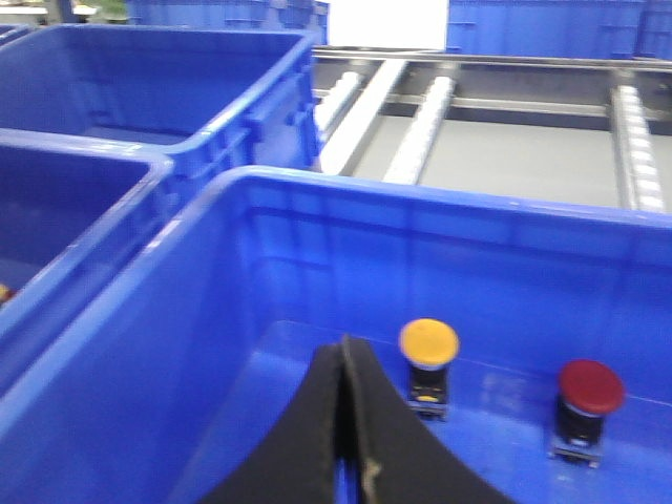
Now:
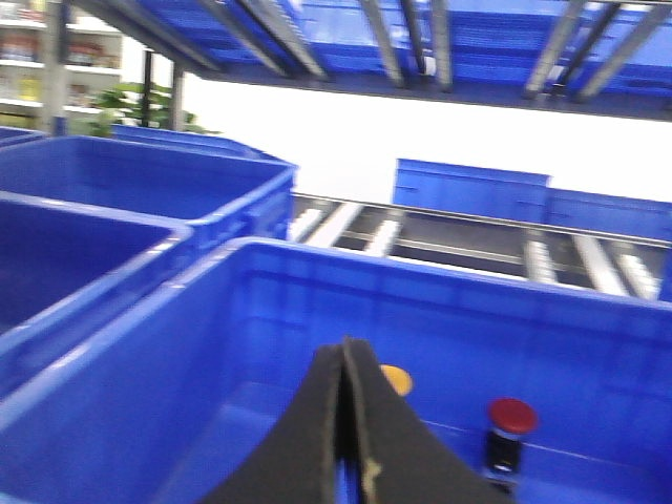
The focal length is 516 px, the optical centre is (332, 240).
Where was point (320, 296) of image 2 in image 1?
[340, 234]
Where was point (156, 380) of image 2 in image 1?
[142, 377]
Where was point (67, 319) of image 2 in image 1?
[19, 323]
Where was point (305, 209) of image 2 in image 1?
[341, 73]
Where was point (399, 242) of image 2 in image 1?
[454, 102]
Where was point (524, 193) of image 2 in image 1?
[612, 15]
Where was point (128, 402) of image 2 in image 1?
[106, 417]
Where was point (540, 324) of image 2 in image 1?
[630, 263]
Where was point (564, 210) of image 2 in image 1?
[664, 27]
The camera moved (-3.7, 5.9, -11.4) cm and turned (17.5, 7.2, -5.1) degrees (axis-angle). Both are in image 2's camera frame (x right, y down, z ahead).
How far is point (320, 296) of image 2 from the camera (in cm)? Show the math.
Match in image 1: (340, 234)
Lens distortion: small
With the camera's turn undone = (340, 234) rotated by (-17.5, -7.2, 5.1) degrees = (267, 394)
Disparity in y = 394 − 296 = 98 px
Pixels from centre = 394 − 240 = 154 px
Depth = (focal length × move down − pixels from centre × move ahead) / disparity = (516 × 5.9 − 154 × (-11.4)) / 98 = (3044.4 − (-1755.6)) / 98 = 4800 / 98 = 49.0 cm
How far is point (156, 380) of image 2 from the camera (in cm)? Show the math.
Match in image 1: (142, 377)
Lens distortion: small
With the camera's turn undone = (142, 377) rotated by (-17.5, -7.2, 5.1) degrees = (7, 557)
Disparity in y = 557 − 380 = 177 px
Pixels from centre = 557 − 240 = 317 px
Depth = (focal length × move down − pixels from centre × move ahead) / disparity = (516 × 5.9 − 317 × (-11.4)) / 177 = (3044.4 − (-3613.8)) / 177 = 6658.2 / 177 = 37.6 cm
